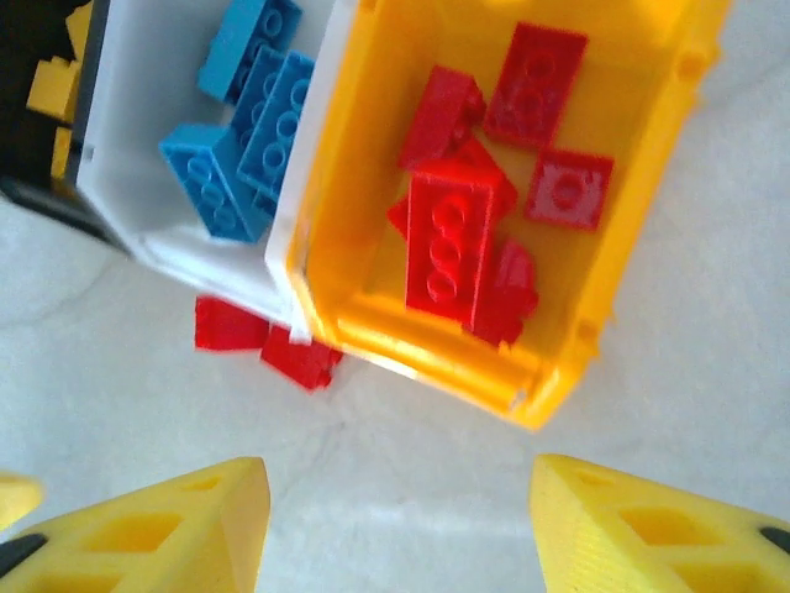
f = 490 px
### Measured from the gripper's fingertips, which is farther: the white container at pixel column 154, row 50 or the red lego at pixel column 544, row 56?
The white container.

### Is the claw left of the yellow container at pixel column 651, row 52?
Yes.

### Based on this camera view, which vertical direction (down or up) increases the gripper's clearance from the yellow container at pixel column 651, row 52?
Down.

